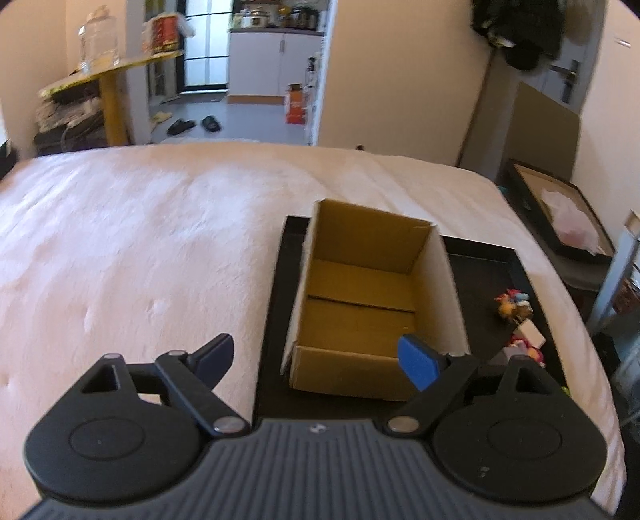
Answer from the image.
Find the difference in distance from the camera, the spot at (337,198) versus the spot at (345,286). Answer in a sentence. The depth offset of the spot at (337,198) relative to the spot at (345,286) is 7.2 in.
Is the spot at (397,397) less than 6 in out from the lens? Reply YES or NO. NO
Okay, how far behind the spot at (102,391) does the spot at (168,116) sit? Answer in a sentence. How much farther the spot at (168,116) is than the spot at (102,391) from the camera: 77.9 in.
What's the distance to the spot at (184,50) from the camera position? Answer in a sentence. The distance between the camera and the spot at (184,50) comes out to 92.2 in.
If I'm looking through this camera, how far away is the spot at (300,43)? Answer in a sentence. The camera sees the spot at (300,43) at a depth of 81.6 in.
